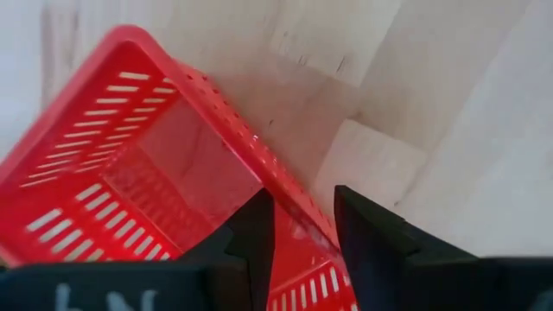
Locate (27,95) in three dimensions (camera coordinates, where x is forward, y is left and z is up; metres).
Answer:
(0.151, 0.135, 0.032)

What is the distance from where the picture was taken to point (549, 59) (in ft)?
0.384

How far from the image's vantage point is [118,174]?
154 mm

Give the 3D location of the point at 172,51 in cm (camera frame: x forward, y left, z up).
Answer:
(13.6, 5.0, 5.0)

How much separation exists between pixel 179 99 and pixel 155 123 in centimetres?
1.9

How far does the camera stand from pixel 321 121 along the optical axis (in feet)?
0.446

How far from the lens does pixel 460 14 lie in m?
0.116

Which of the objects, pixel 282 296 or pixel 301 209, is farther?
pixel 282 296

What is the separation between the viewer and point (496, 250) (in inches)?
5.73

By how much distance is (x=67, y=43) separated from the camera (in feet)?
0.461

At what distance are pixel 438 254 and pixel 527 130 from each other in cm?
10.8

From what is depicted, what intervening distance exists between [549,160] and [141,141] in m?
0.200

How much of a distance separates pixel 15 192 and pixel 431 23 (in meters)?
0.184

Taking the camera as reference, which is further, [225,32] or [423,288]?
[225,32]

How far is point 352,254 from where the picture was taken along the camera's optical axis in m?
0.088

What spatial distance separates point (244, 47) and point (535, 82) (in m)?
0.128

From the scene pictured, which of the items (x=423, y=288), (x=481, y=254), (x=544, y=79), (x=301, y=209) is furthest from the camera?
(x=481, y=254)

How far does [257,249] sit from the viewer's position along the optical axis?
6.6cm

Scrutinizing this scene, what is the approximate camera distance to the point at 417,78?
12.5 cm

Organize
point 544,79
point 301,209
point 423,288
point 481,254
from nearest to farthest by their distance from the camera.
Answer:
point 423,288 → point 301,209 → point 544,79 → point 481,254

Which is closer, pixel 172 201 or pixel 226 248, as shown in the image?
pixel 226 248

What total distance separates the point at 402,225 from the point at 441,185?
8.2 centimetres

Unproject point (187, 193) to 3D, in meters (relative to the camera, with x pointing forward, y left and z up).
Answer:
(0.155, 0.048, -0.021)
